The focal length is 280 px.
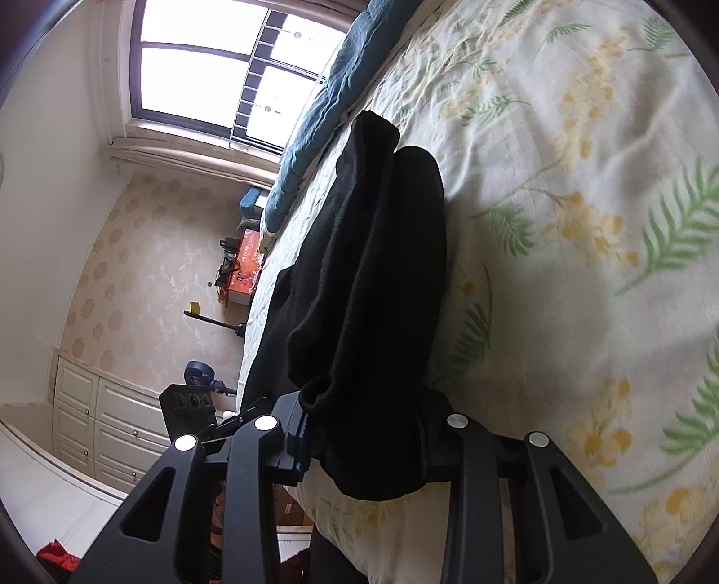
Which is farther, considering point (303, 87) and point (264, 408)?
point (303, 87)

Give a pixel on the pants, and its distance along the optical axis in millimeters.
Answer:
(373, 270), 94 millimeters

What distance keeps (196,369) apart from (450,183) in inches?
85.78

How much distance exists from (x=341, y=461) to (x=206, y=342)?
2.329m

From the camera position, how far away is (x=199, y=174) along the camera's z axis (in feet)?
6.372

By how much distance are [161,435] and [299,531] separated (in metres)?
1.358

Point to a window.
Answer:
(216, 68)

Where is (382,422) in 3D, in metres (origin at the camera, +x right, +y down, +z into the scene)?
(0.006, 0.039, 0.085)

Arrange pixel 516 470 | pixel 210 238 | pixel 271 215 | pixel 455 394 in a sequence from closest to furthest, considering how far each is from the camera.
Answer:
1. pixel 516 470
2. pixel 455 394
3. pixel 271 215
4. pixel 210 238

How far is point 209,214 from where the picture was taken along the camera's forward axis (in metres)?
2.199

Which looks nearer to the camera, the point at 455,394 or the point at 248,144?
the point at 455,394

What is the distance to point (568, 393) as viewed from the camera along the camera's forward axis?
6.9 centimetres

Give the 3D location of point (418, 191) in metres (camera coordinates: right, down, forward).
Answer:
(0.025, -0.049, 0.115)

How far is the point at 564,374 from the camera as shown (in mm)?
72

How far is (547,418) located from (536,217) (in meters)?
0.081

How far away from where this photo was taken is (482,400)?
0.101 m

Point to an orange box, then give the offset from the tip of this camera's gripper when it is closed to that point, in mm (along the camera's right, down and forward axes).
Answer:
[245,270], offset (-880, -274, 1812)

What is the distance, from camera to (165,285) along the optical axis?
75.41 inches

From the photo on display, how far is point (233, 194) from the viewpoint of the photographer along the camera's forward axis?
2301 millimetres

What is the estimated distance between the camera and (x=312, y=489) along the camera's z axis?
0.760 feet
